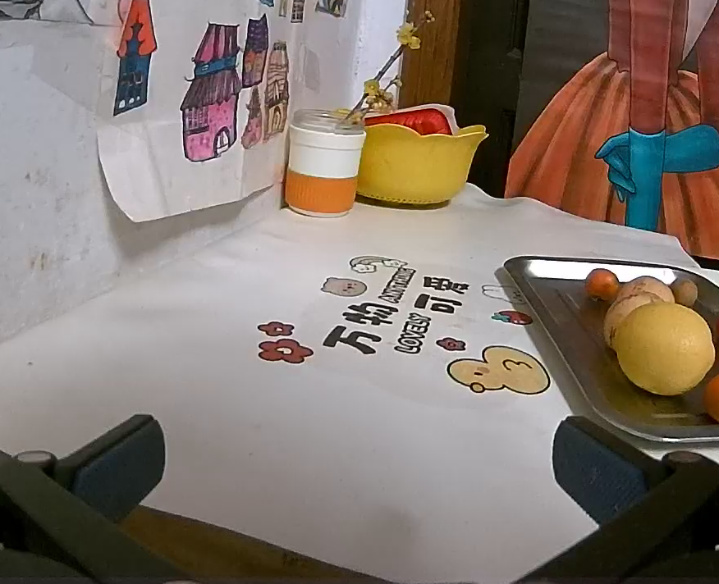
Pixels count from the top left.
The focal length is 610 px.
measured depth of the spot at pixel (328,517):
21.2cm.
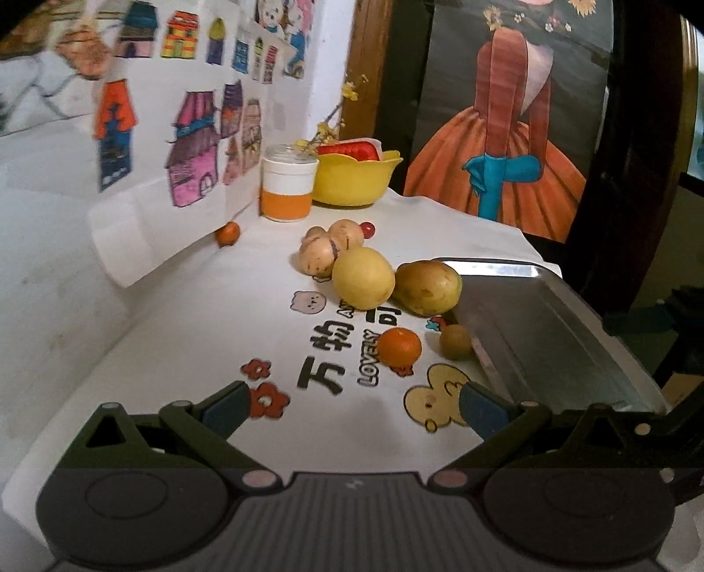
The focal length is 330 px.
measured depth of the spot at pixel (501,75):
67.5cm.
